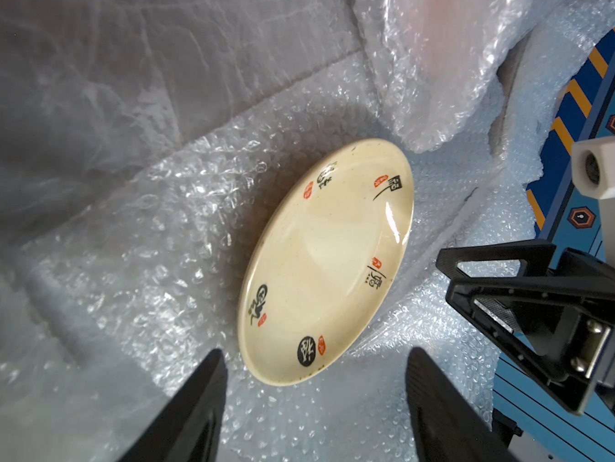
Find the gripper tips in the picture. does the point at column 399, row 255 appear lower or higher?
Higher.
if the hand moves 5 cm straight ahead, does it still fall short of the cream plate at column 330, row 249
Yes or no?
Yes.
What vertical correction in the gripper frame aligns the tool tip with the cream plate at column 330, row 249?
4.0 cm down.
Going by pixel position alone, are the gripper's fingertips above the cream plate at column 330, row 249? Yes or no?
No.
